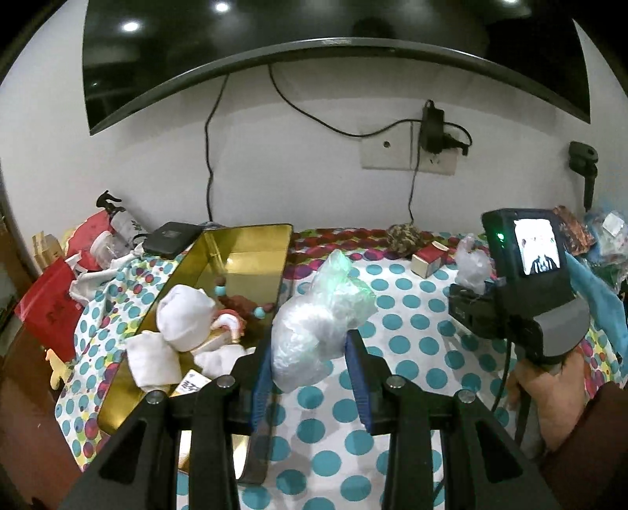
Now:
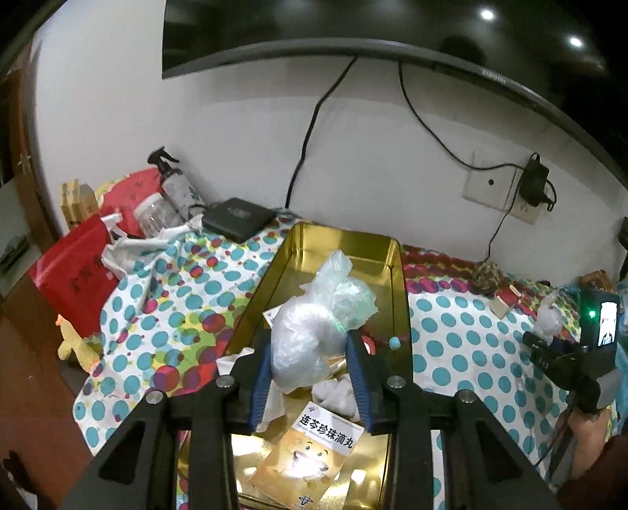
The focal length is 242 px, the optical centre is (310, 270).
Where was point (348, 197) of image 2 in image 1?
[256, 198]
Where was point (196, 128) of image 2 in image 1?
[129, 169]
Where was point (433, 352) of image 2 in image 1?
hidden
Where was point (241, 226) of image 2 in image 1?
[173, 245]
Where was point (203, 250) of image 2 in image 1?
[145, 270]
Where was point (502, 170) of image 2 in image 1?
[395, 128]
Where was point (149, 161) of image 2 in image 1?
[98, 205]
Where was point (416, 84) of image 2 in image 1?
[287, 78]
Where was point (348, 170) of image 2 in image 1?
[249, 174]
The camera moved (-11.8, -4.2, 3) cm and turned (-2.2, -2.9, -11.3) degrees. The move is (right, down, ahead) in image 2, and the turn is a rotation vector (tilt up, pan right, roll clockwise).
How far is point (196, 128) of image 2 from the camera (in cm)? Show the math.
In image 1: (129, 169)
Lens distortion: too large to triangulate
Estimated depth ≈ 39.8 cm
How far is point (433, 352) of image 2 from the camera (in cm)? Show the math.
In image 1: hidden, so can't triangulate
Estimated depth ≈ 25.0 cm
